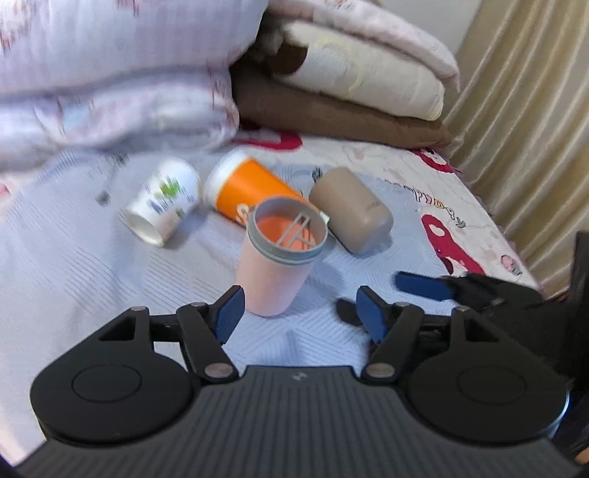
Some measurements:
(1) Which of these two is further from the camera: the pink cup, pixel x=273, y=380?
Solution: the pink cup
(2) Is pixel x=434, y=102 less than 84 cm away from where the picture was taken? (yes/no)
Solution: yes
(3) In the actual world, pixel x=278, y=104 is how far from the bed at x=92, y=264, in cm?
Solution: 44.8 cm
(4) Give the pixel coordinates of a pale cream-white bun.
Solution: no pale cream-white bun in this image
